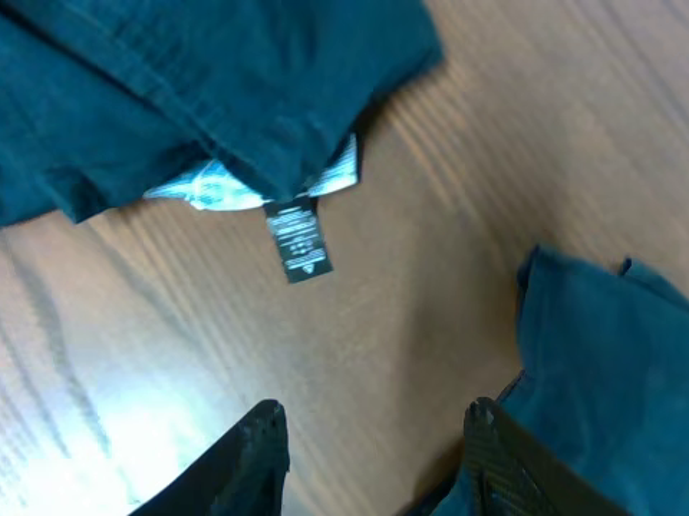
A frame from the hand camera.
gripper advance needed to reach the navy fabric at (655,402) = 0.169 metres
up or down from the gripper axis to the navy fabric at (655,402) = down
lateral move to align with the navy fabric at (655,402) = 0.189 metres to the right
